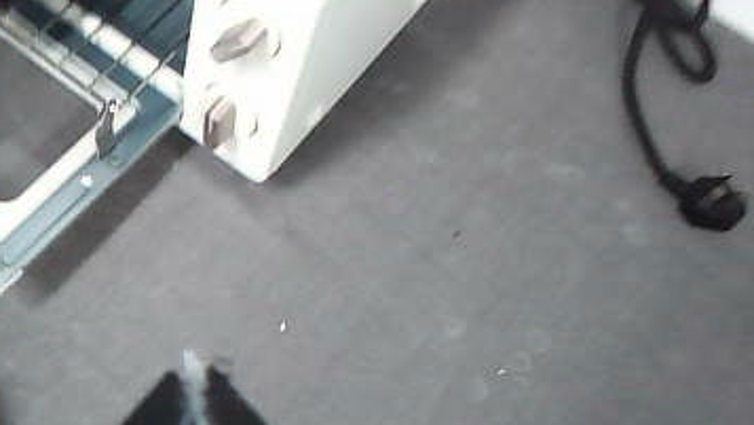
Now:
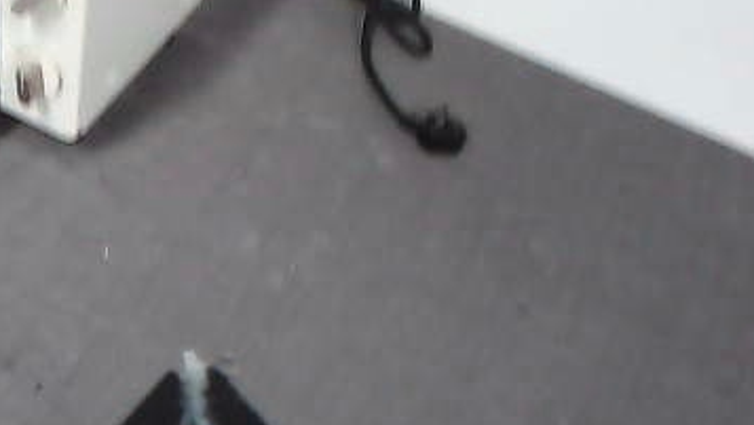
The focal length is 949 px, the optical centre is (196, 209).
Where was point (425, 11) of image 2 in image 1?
[715, 17]
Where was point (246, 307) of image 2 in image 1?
[439, 420]
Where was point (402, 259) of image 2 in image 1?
[639, 374]
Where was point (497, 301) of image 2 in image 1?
out of view
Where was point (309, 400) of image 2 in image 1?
out of view
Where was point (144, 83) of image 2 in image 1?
[351, 98]
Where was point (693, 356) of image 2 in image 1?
out of view
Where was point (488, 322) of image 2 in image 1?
out of view
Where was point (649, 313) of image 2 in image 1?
out of view
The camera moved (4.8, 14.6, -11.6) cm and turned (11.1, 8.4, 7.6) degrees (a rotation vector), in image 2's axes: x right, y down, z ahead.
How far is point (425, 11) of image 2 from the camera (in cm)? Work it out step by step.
In image 1: (715, 17)
Lens distortion: small
Without the rotation = (715, 17) rotated by (-11.1, -8.4, -7.6) degrees = (521, 157)
Shift in y = 157 - 11 = 146 px
Pixels from centre = 157 - 209 = -52 px
Depth = (focal length * move down - pixels from centre * move ahead) / shift = (949 * 14.6 - (-52) * (-11.6)) / 146 = (13855.4 - 603.2) / 146 = 13252.2 / 146 = 90.8 cm
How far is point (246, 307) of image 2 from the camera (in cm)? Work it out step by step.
In image 1: (439, 420)
Lens distortion: small
Without the rotation = (439, 420) rotated by (-11.1, -8.4, -7.6) degrees = (344, 588)
Shift in y = 588 - 307 = 281 px
Pixels from centre = 588 - 209 = 379 px
Depth = (focal length * move down - pixels from centre * move ahead) / shift = (949 * 14.6 - 379 * (-11.6)) / 281 = (13855.4 - (-4396.4)) / 281 = 18251.8 / 281 = 65.0 cm
